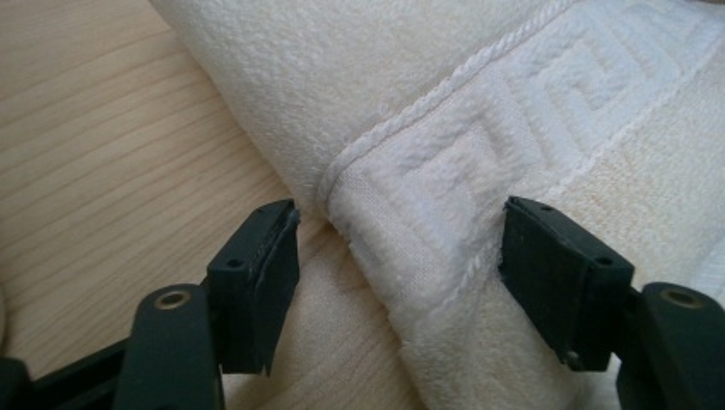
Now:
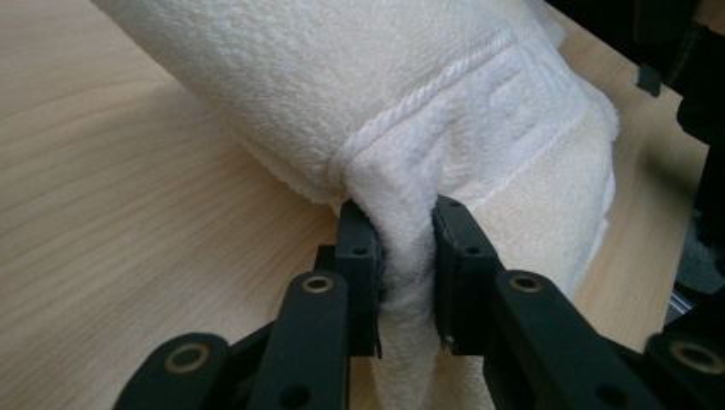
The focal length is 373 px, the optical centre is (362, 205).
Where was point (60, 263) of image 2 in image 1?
[122, 215]
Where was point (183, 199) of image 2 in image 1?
[244, 147]
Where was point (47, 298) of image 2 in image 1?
[109, 249]
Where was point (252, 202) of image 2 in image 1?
hidden
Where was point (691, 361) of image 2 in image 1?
on the gripper
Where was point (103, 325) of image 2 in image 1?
[162, 280]
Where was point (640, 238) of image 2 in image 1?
out of view
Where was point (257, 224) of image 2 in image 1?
hidden
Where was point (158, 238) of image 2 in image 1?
[217, 189]
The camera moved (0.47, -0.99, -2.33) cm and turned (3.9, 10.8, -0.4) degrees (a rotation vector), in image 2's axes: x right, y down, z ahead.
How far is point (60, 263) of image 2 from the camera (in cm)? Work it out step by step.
Same point in image 1: (122, 215)
Lens distortion: small
Without the rotation = (122, 215) rotated by (-3.9, -10.8, 0.4) degrees = (6, 242)
Disparity in x = 6 − 60 = -54 px
Pixels from centre = 6 − 362 = -356 px
Depth = (focal length × move right − pixels from centre × move ahead) ÷ disparity = (373 × 0.47 − (-356) × (-2.33)) ÷ (-54) = (175.31 − 829.48) ÷ (-54) = -654.17 ÷ (-54) = 12.1 cm
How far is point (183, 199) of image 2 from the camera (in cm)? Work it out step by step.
Same point in image 1: (244, 147)
Lens distortion: small
Without the rotation = (244, 147) rotated by (-3.9, -10.8, 0.4) degrees = (163, 168)
Disparity in y = 168 − 199 = -31 px
Pixels from centre = 168 − 205 = -37 px
Depth = (focal length × move down − pixels from centre × move ahead) ÷ disparity = (373 × (-0.99) − (-37) × (-2.33)) ÷ (-31) = (-369.27 − 86.21) ÷ (-31) = -455.48 ÷ (-31) = 14.7 cm
